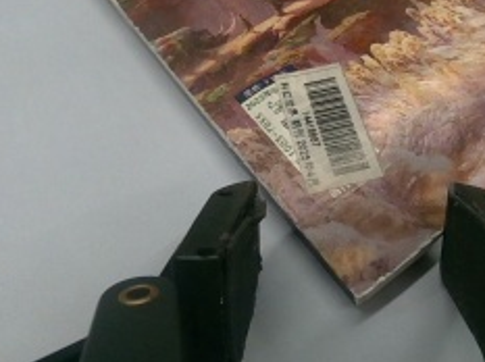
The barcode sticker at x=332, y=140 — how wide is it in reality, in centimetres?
1.9 cm
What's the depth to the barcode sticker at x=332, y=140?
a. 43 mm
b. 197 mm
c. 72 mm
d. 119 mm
d.
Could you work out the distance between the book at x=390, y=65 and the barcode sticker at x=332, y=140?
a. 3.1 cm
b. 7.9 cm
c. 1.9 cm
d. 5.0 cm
a.
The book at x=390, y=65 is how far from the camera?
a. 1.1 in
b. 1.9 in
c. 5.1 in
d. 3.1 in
c.
